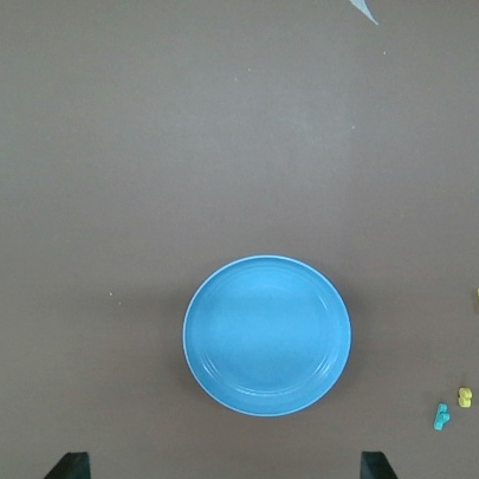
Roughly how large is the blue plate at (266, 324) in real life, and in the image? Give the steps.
Real size ≈ 19.6 cm
Edges: (183, 335), (350, 335)
Size in the image = 350 - 183 = 167 px
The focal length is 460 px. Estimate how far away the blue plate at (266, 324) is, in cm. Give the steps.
Depth = focal length × real size / size in the image = 460 × 19.6 / 167 = 54.0 cm
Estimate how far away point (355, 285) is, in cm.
55.1
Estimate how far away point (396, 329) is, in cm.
56.2
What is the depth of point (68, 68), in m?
0.50
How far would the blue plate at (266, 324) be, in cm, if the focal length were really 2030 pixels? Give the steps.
Depth = focal length × real size / size in the image = 2030 × 19.6 / 167 = 238.3 cm
